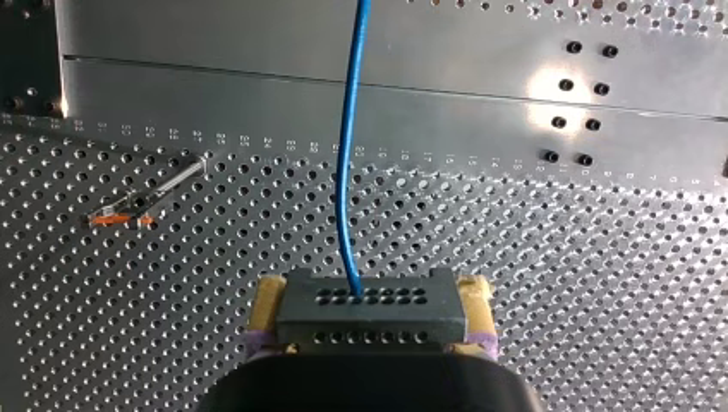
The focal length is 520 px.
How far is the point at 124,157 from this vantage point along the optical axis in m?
0.451

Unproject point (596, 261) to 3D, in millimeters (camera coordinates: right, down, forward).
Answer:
(214, 38, 483)

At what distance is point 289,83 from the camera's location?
0.431 metres

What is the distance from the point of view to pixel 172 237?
0.471m

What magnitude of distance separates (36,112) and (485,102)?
14.74 inches

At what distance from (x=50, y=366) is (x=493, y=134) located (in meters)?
0.478

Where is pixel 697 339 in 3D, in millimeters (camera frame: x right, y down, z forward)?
(326, 117, 510)

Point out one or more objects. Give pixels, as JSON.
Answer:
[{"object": "connector", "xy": [361, 320]}]

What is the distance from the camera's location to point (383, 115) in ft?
1.443

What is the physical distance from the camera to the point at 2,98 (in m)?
0.429

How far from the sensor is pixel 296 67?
1.401ft

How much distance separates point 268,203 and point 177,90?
0.120m

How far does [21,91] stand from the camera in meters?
0.427

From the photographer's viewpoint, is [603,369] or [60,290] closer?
[60,290]

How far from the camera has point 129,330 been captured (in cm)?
50.0

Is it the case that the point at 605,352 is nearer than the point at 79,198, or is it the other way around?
the point at 79,198

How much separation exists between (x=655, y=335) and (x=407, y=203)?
0.917ft

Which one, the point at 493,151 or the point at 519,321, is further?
the point at 519,321
